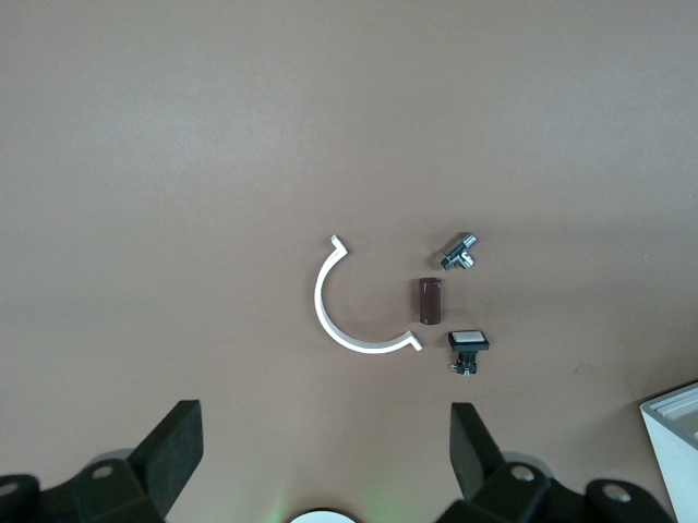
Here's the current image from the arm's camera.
The dark cylinder at (430, 286) lies ahead of the gripper tips, along the gripper axis, by 41 centimetres.
The dark cylinder at (430, 286) lies to the gripper's right.
